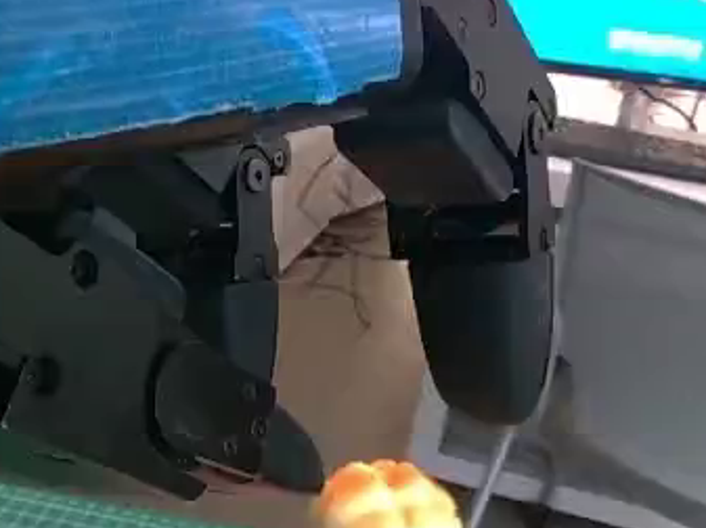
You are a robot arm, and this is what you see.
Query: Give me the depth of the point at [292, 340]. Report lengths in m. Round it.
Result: 2.1
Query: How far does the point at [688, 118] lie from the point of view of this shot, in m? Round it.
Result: 1.3
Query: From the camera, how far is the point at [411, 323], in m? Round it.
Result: 2.3
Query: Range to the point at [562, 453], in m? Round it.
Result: 1.1
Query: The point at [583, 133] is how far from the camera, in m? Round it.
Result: 1.2
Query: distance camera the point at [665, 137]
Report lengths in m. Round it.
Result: 1.2
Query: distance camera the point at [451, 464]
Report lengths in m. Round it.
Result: 1.6
